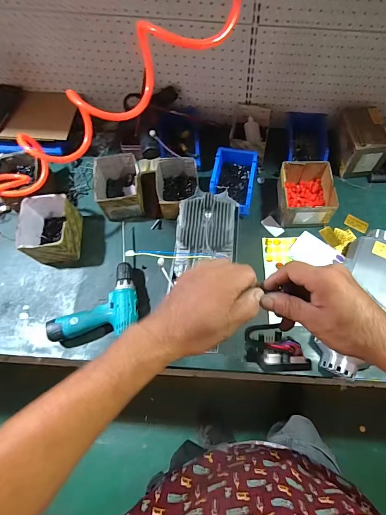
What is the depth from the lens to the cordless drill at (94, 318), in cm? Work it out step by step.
Edges: (47, 337), (132, 268)
Real size across the line of sight: about 26.6 cm
Size in the image = sqrt((132 - 47)^2 + (337 - 268)^2) = 109 px
Focal length: about 310 px
Distance from the camera = focal length * real size / size in the image = 310 * 26.6 / 109 = 75.7 cm
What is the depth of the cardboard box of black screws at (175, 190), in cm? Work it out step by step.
Edges: (174, 157), (174, 219)
Real size across the line of sight: about 17.1 cm
Size in the image = 219 - 157 = 62 px
Distance from the camera = focal length * real size / size in the image = 310 * 17.1 / 62 = 85.5 cm
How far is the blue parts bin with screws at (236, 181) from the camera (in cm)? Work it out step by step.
Edges: (252, 151), (240, 215)
Real size across the line of sight: about 18.7 cm
Size in the image = sqrt((252 - 240)^2 + (215 - 151)^2) = 65 px
Distance from the camera = focal length * real size / size in the image = 310 * 18.7 / 65 = 89.2 cm
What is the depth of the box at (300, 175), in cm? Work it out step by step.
Edges: (307, 161), (307, 227)
Real size across the line of sight: about 18.2 cm
Size in the image = 227 - 161 = 66 px
Distance from the camera = focal length * real size / size in the image = 310 * 18.2 / 66 = 85.5 cm
